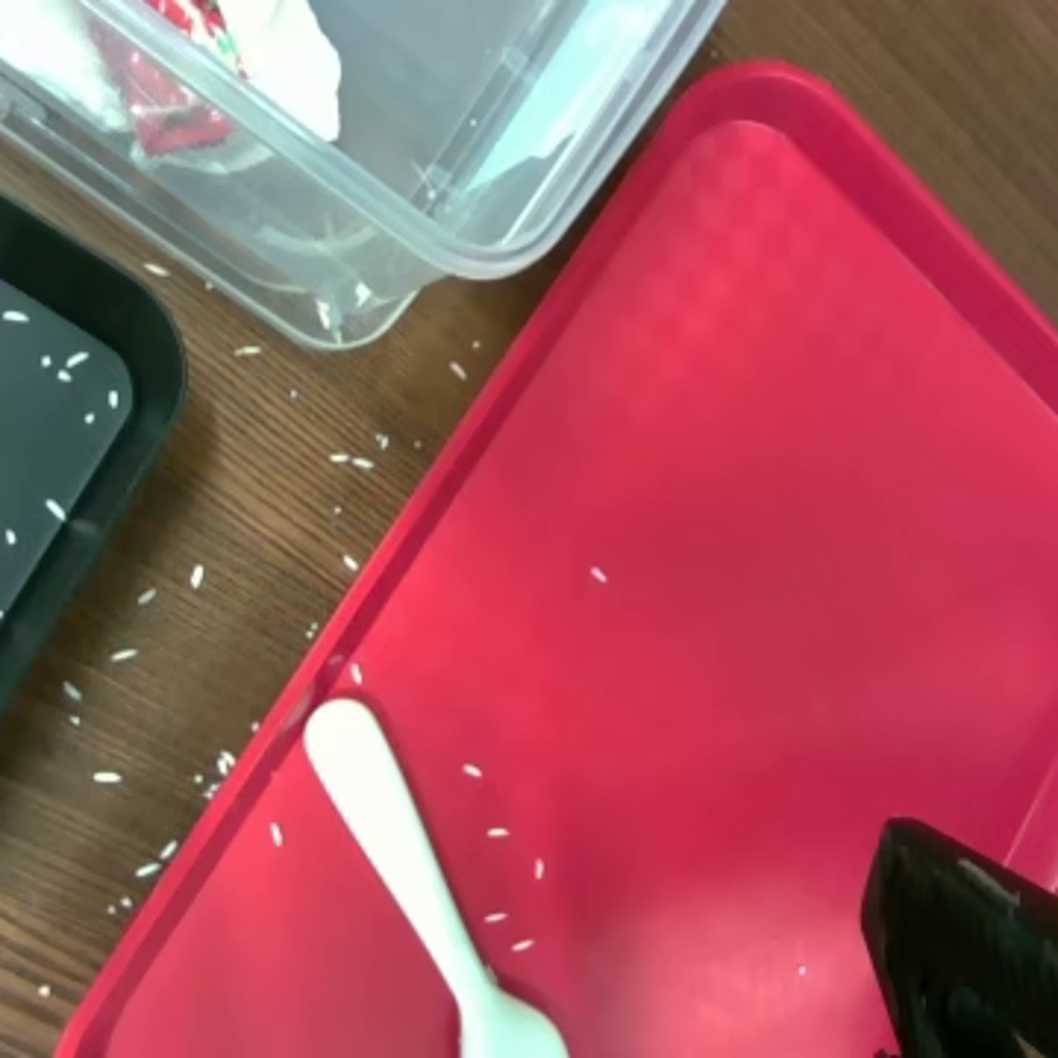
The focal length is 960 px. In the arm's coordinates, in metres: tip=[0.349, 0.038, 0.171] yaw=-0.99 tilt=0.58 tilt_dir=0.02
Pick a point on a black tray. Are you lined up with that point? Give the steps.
Black tray: at (130, 336)
Going straight down, the gripper lands at: (191, 663)
Gap right in the image ~ -0.018 m
Gap up in the image ~ 0.087 m
Image right, in the arm's axes = (cos(yaw), sin(yaw)) = (cos(-0.99), sin(-0.99)) = (0.549, -0.836)
Image up, in the arm's axes = (-sin(yaw), cos(yaw)) = (0.836, 0.549)
Move = gap right * image right + gap up * image up = -0.018 * (0.549, -0.836) + 0.087 * (0.836, 0.549) = (0.063, 0.063) m
New position = tip + move = (0.349, 0.038) + (0.063, 0.063) = (0.412, 0.101) m
Length of the move = sqrt(0.063**2 + 0.063**2) = 0.089 m
Lined up (within 0.02 m)? 0.089 >= 0.02, so no
